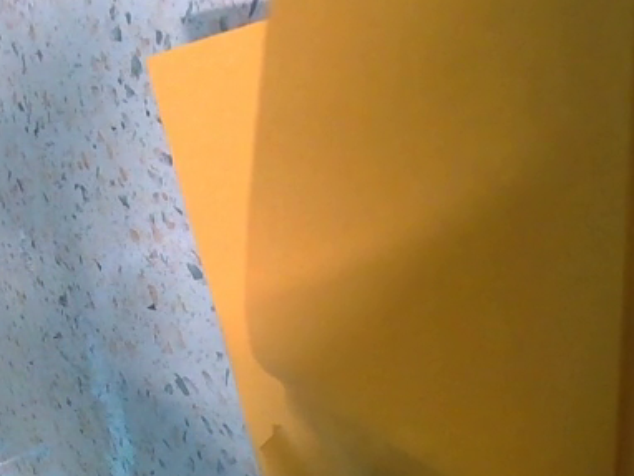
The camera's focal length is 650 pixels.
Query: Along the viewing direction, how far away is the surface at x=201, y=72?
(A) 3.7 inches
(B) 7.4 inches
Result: (A)
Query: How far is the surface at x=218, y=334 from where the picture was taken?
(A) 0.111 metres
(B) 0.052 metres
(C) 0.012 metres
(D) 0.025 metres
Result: (A)
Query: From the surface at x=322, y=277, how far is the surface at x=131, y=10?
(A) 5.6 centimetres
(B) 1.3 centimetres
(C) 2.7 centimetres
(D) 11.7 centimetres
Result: (A)
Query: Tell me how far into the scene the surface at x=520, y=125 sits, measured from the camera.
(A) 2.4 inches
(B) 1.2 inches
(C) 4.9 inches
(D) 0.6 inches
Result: (A)
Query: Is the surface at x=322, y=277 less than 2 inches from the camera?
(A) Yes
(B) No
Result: (B)
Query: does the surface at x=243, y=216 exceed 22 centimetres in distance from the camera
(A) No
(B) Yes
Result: (A)
